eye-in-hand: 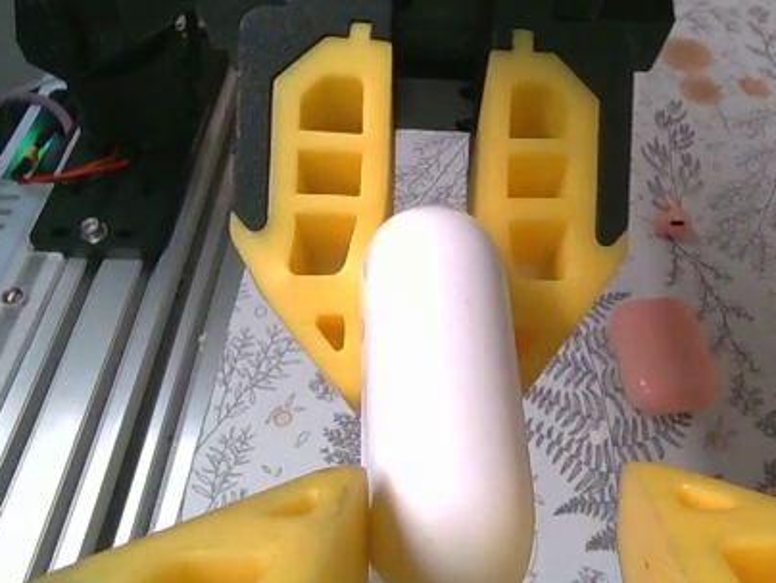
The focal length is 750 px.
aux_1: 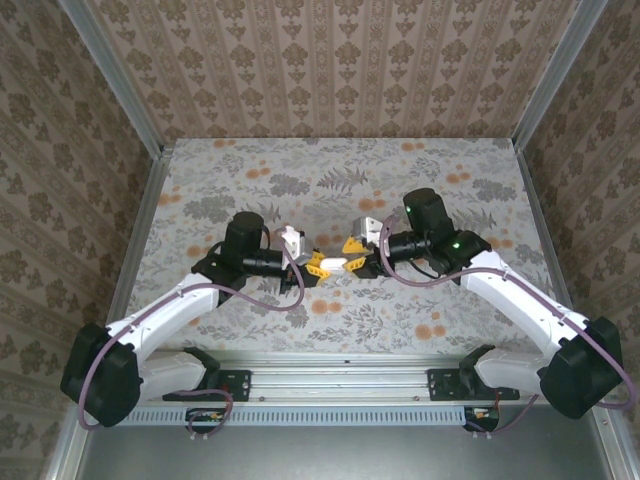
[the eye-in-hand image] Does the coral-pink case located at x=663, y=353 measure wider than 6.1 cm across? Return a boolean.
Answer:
False
